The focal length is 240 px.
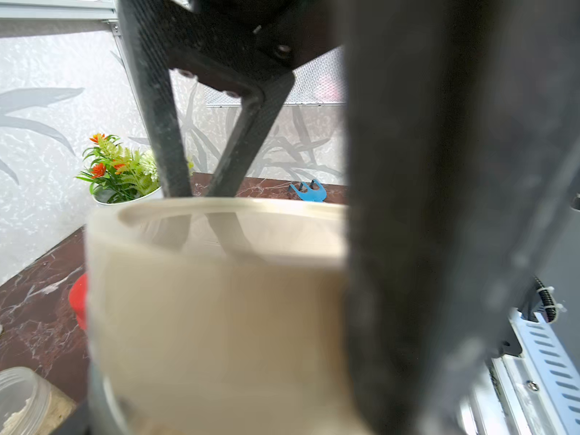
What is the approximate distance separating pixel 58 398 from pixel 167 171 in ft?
0.81

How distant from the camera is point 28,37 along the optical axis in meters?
0.42

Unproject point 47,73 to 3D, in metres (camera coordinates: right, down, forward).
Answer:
(-0.506, -0.281, 0.456)

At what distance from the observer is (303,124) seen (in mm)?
646

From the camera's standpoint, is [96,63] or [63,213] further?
[96,63]

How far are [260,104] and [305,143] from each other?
0.58 m

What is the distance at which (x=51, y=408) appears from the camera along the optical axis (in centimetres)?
17.8

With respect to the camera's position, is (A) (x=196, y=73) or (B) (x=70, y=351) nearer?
(A) (x=196, y=73)

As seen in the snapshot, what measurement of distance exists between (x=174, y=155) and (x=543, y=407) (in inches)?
16.50

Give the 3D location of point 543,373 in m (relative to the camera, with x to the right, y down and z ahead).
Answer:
(0.285, 0.166, 0.308)

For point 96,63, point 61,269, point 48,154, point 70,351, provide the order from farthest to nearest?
1. point 96,63
2. point 48,154
3. point 61,269
4. point 70,351

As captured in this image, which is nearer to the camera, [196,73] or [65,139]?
[196,73]

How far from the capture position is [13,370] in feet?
0.59

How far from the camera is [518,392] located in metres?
0.29

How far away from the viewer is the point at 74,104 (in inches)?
20.18

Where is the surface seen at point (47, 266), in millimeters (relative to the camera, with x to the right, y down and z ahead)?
(-472, 89, 428)

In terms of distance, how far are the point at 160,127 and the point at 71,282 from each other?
0.49m

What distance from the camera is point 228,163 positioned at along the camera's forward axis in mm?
99

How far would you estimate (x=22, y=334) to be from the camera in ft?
1.07

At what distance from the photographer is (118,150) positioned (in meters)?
0.39

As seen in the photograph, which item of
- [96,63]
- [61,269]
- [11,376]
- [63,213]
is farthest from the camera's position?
[96,63]

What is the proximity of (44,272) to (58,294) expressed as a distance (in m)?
0.08

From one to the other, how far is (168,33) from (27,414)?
26.2cm
